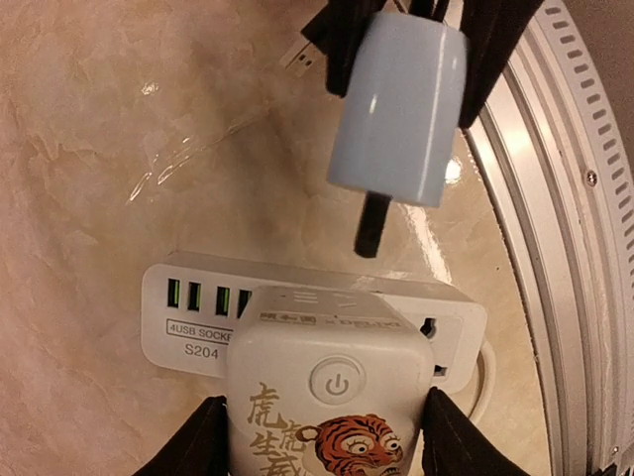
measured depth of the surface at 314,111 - 0.164 meters
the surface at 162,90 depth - 0.156 meters
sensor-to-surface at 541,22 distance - 0.164 meters
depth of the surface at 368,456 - 0.084 meters
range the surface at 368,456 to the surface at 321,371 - 0.031 meters
